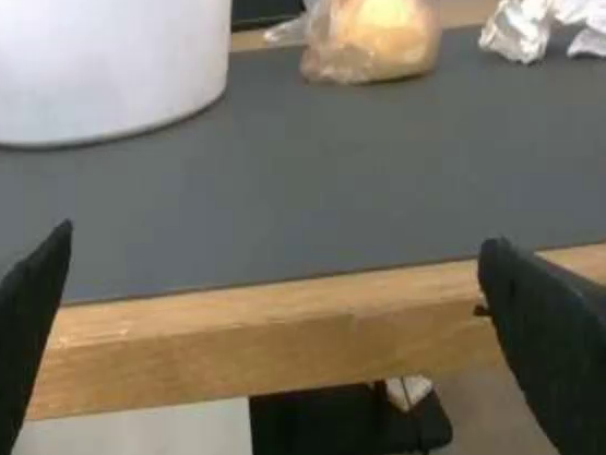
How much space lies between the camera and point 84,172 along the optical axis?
0.298 m

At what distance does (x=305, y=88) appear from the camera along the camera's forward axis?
1.392 ft

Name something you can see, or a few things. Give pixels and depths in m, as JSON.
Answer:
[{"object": "tissue", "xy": [577, 12], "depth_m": 0.418}, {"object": "bag", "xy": [376, 12], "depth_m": 0.402}, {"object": "bowl", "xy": [81, 28], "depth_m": 0.302}]

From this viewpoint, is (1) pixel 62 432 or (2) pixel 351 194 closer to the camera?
(2) pixel 351 194

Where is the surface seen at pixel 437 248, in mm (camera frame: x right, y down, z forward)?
(51, 6, 214)

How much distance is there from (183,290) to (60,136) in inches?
7.13

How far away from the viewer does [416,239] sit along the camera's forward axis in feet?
0.719

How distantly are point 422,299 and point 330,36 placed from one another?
0.845 ft

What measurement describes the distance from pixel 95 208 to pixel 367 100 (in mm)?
204

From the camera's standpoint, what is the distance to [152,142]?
338 millimetres

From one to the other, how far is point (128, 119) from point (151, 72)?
0.090 feet

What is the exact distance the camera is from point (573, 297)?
104 mm

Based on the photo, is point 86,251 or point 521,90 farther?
point 521,90

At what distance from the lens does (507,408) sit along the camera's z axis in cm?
135.7

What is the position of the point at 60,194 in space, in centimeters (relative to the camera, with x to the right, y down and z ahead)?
(-12.9, -1.4, 27.1)

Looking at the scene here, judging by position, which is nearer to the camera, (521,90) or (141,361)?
(141,361)

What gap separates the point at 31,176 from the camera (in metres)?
0.293

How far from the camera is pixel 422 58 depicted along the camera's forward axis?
41.4 cm
